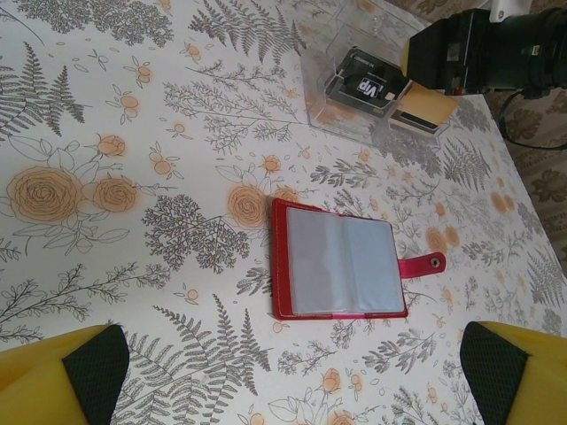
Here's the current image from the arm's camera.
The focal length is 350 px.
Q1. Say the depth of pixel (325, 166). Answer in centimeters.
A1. Roughly 37.4 cm.

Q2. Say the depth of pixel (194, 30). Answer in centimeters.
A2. Roughly 34.4 cm.

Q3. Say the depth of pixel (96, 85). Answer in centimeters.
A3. Roughly 26.7 cm.

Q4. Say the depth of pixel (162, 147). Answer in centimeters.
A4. Roughly 27.9 cm.

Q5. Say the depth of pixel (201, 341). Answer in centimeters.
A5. Roughly 24.1 cm.

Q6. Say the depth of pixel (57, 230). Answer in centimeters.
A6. Roughly 21.8 cm.

